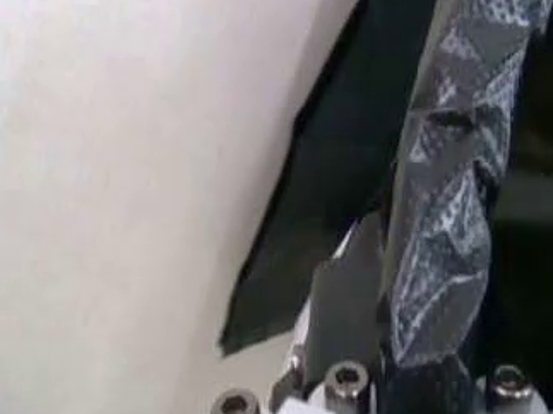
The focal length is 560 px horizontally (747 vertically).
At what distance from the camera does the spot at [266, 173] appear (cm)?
35.5 cm.
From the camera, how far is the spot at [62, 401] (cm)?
41.1 cm.
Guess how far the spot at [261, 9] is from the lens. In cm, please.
31.3 cm.
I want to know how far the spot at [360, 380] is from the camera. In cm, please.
9.3 cm.
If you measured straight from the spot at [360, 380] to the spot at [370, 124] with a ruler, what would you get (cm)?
19.8 cm.
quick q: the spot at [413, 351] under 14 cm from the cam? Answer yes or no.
Yes.
